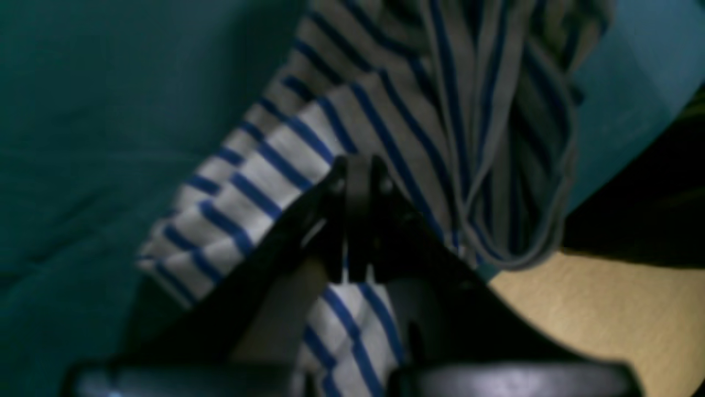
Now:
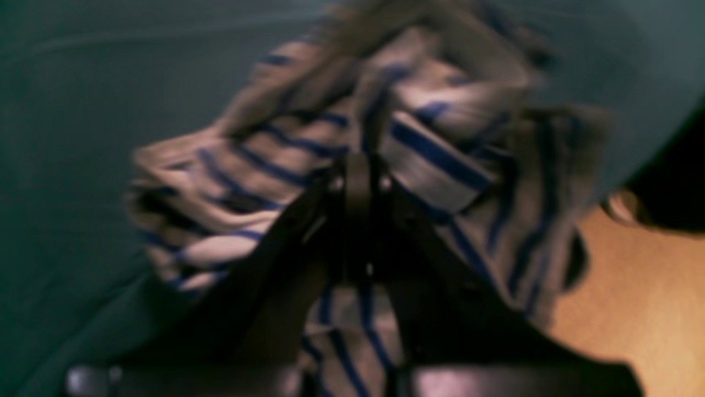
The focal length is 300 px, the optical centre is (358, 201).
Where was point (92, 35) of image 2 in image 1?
out of view
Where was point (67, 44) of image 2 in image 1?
out of view
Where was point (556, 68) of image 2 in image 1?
[583, 103]
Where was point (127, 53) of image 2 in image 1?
out of view
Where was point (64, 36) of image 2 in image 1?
out of view
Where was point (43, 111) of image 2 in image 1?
out of view
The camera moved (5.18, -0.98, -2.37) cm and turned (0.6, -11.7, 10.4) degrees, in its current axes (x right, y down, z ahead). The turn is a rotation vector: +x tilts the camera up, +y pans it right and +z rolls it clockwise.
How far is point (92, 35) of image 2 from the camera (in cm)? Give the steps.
In image 1: out of view, so can't triangulate
Estimated depth ≈ 24.7 cm
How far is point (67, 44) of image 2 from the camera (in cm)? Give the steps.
In image 1: out of view, so can't triangulate
Estimated depth ≈ 24.8 cm
